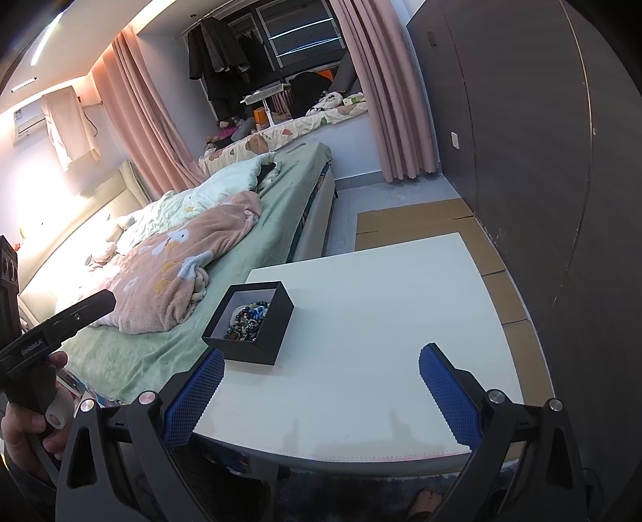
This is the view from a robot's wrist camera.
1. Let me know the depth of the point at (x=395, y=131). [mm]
1398 mm, roughly.
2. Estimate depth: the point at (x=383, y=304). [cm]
Depth: 35.8 cm.
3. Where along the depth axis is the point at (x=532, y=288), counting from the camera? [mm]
About 610 mm from the camera.
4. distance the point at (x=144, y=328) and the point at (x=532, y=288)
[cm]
My estimate is 115.9 cm.
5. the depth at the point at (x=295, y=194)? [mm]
The point at (x=295, y=194) sits about 932 mm away.
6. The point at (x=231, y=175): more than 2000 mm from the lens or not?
No.
